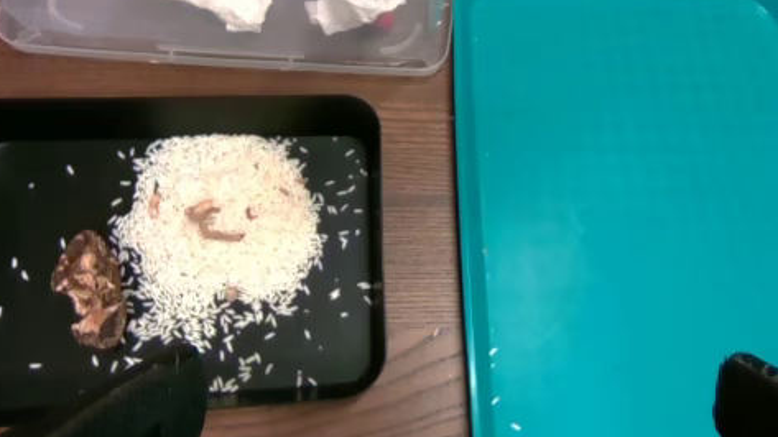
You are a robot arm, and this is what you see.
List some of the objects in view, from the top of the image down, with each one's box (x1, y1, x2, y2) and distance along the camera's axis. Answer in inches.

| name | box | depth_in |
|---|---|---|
| white rice pile | [113, 135, 322, 352] | 12.9 |
| brown crumpled piece | [51, 230, 127, 350] | 11.8 |

